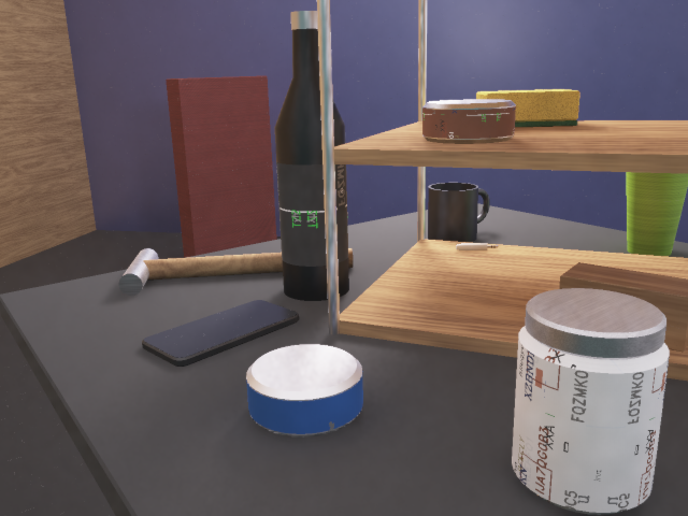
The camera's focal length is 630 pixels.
Of the spot at pixel (357,240) and the phone at (218,332), the one nearer the lens is the phone at (218,332).
The jar at (589,399) has a depth from the camera of 32.7 cm.
From the camera's viewpoint, the farther of the can at (304,390) and the mug at (455,211) is the mug.
The spot at pixel (288,317) sits 62.4 cm from the camera.
The picture puts the spot at pixel (493,211) at a depth of 110.5 cm.
The spot at pixel (188,94) is at a depth of 279.6 cm.
The distance from the camera to the spot at pixel (316,353) is 48.0 cm.
